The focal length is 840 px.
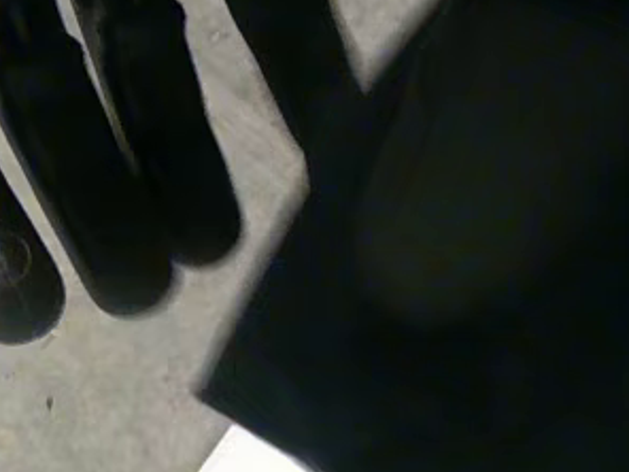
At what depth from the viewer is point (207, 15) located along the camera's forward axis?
1.702ft

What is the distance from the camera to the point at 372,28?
55.3cm

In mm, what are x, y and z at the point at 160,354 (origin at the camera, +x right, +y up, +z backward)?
(-95, -72, -502)

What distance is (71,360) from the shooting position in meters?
0.48

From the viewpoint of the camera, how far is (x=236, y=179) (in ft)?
1.72

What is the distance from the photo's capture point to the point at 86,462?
48.5 cm

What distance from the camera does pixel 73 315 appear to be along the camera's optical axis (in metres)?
0.49

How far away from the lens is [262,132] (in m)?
0.53

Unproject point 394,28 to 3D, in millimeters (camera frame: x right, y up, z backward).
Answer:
(50, 131, -558)

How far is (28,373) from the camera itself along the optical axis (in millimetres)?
476

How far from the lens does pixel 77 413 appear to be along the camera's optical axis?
48.4 cm

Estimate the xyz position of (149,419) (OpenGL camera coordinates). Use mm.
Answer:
(-101, -113, -498)
